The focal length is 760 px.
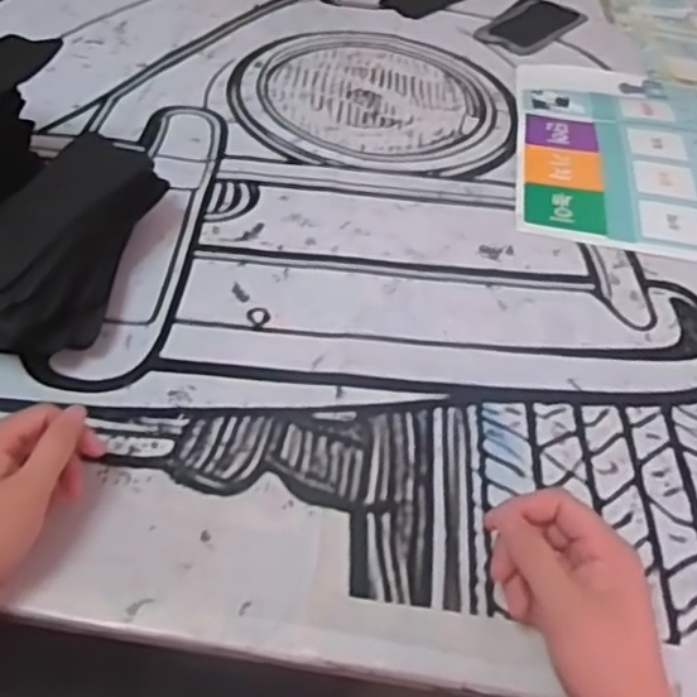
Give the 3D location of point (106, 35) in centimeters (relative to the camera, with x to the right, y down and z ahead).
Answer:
(-35.8, -46.1, 104.6)

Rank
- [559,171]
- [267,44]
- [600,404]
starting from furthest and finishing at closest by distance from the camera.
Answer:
1. [267,44]
2. [559,171]
3. [600,404]

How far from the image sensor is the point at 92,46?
102.4cm

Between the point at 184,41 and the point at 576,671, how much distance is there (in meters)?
0.941

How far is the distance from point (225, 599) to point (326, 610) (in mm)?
66

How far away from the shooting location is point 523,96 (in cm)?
100.1

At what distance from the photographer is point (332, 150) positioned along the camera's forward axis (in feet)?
2.902

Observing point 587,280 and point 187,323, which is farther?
point 587,280

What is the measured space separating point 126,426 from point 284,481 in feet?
0.435

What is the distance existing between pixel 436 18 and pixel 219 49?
374 millimetres

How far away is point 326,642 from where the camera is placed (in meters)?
0.524

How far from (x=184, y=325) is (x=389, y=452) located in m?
0.214

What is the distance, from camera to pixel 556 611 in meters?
0.479

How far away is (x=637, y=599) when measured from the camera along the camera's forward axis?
18.80 inches

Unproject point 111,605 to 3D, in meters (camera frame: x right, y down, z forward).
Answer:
(-0.154, 0.161, 0.527)

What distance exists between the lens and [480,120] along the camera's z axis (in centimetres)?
95.8

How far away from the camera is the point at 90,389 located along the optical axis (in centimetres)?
63.2

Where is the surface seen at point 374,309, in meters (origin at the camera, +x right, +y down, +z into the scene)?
(0.023, -0.039, 0.716)

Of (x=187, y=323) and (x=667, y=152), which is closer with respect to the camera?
(x=187, y=323)

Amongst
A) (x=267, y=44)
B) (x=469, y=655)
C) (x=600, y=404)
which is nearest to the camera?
(x=469, y=655)

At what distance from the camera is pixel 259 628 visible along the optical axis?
1.713 feet

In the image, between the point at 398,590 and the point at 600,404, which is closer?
the point at 398,590

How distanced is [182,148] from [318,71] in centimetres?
27.2
